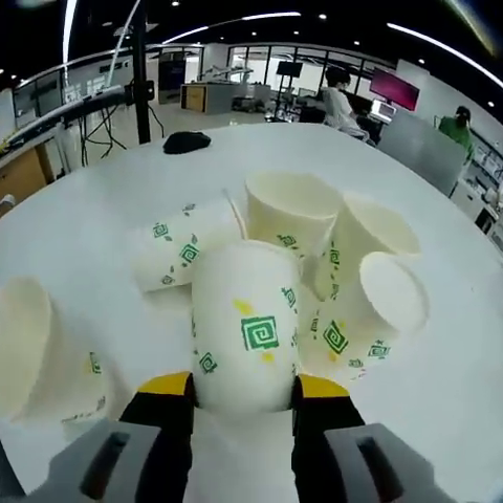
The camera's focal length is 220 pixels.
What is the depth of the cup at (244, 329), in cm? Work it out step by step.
Physical size ≈ 4.9 cm
Edges: (193, 329), (296, 329)
Size in pixels = 296 − 193 = 103 px
Distance from the camera = focal length × physical size ÷ size in pixels = 220 × 4.9 ÷ 103 = 10.5 cm
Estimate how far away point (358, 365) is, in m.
0.108
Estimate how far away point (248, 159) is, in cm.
37.5
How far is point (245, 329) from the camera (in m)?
0.093
